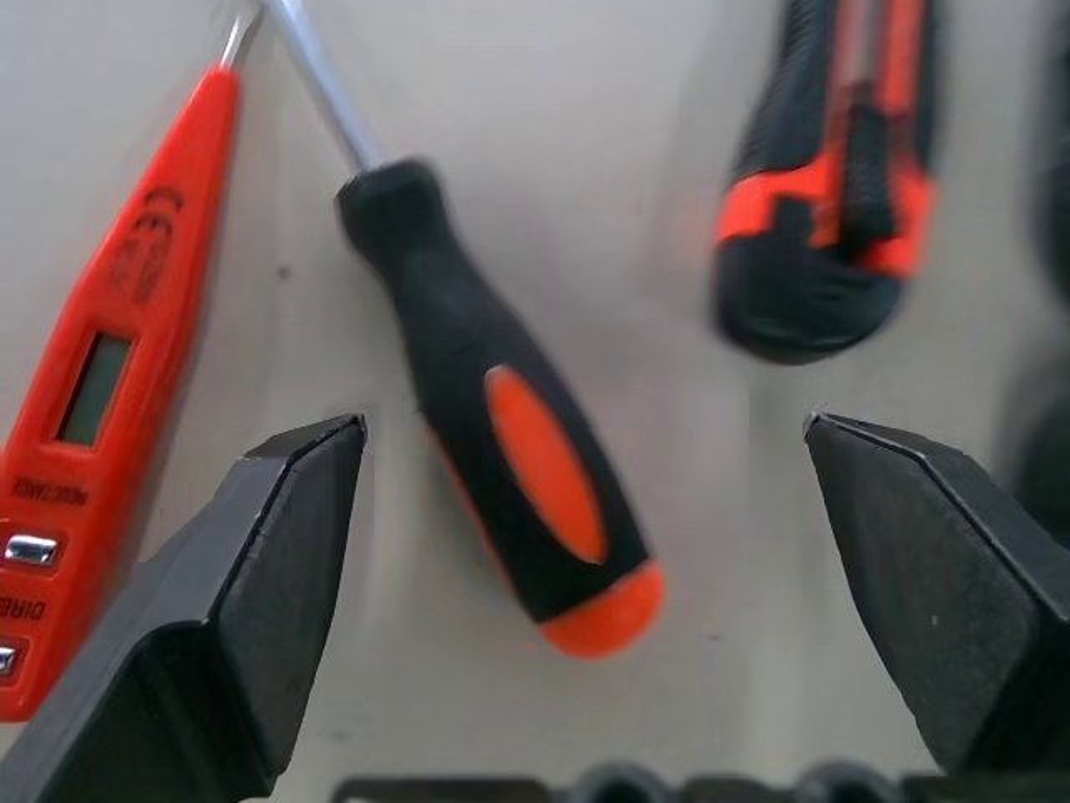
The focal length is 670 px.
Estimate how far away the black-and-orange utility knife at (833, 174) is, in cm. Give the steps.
Physical size ≈ 3.4 cm
Opposite edges: (741, 154), (931, 197)
Apparent size = √((931 - 741)² + (197 - 154)²) = 195 px
Depth = focal length × physical size / apparent size = 670 × 3.4 / 195 = 11.7 cm
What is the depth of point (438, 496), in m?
0.11
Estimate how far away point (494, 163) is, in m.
0.12
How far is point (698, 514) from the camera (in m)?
0.12
